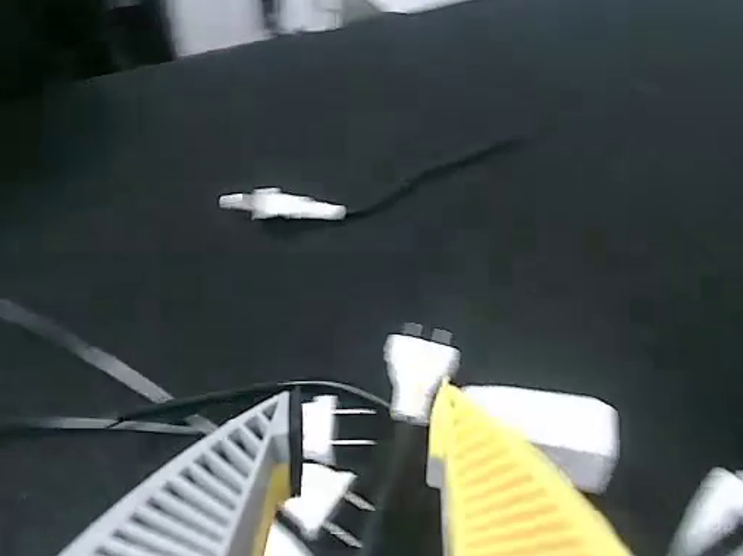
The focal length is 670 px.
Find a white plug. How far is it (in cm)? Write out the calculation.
Location: (416, 368)
Opposite edges: (404, 421), (425, 339)
Size in the image = √((425 − 404)² + (421 − 339)²) = 85 px
Actual size ≈ 3.5 cm
Distance from the camera = focal length × actual size / size in the image = 670 × 3.5 / 85 = 27.6 cm
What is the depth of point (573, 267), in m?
0.319
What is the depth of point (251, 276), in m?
0.312
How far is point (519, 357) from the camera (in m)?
0.283
